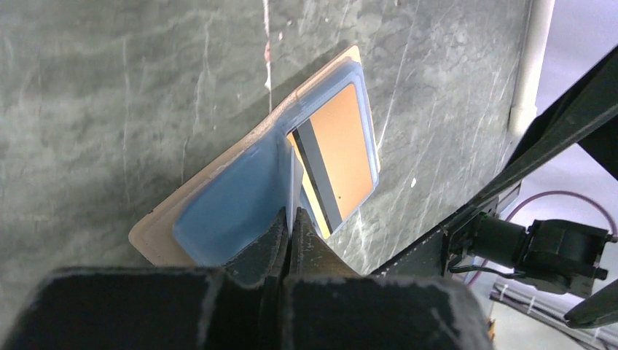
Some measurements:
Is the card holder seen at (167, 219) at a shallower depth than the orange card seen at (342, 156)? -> Yes
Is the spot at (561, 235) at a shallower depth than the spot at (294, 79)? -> No
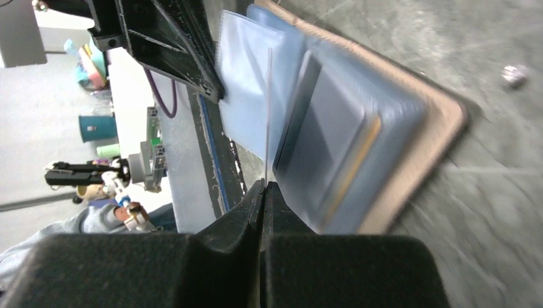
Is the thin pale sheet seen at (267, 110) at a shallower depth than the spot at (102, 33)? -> Yes
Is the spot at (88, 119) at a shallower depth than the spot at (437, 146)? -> No
